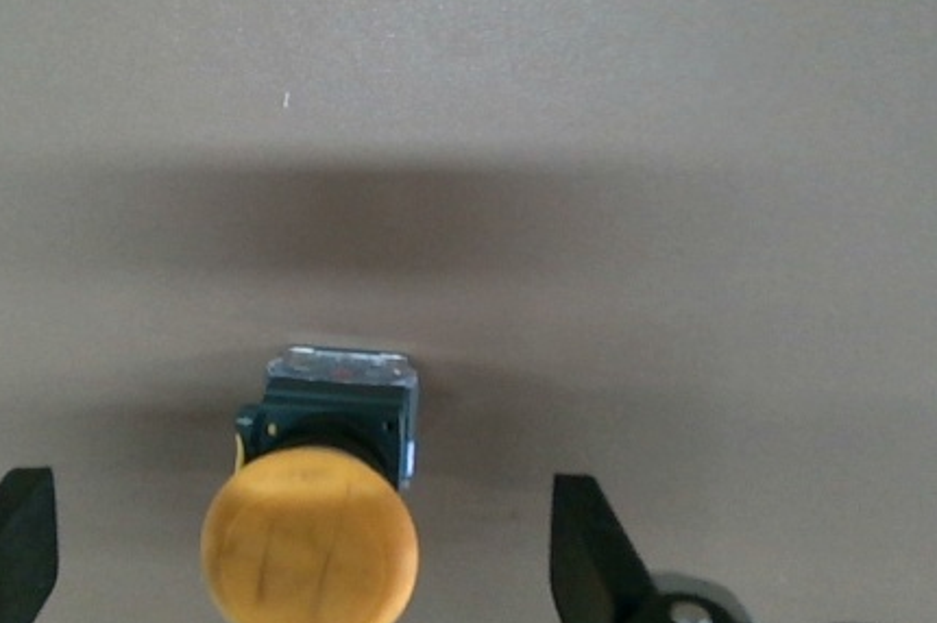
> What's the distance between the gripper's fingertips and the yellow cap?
21 mm.
